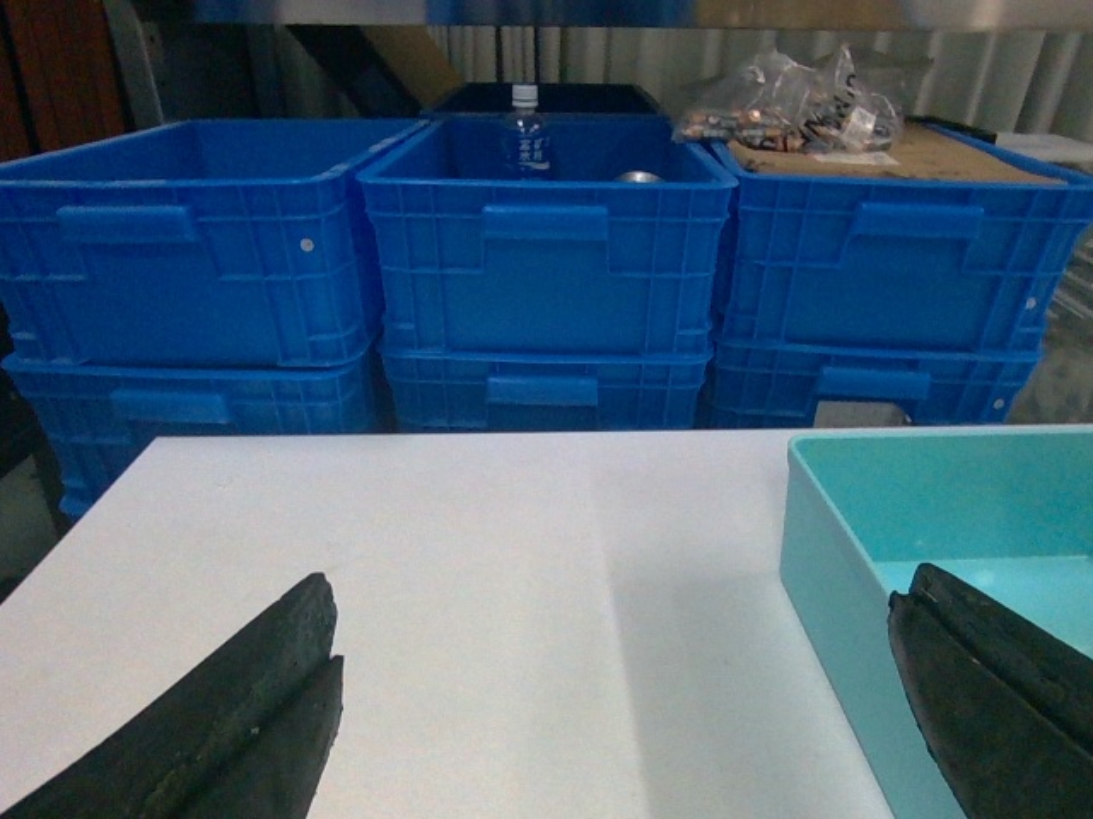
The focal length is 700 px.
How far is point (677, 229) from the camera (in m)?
0.58
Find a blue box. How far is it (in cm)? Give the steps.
Position in the image: (583, 263)
Endpoints: (376, 235), (719, 235)
Apparent span = 719 - 376 = 343 px
True span ≈ 29.0 cm
Depth = focal length · true span / apparent span = 700 · 29.0 / 343 = 59.2 cm
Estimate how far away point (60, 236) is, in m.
0.54
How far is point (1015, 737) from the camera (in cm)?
7.6
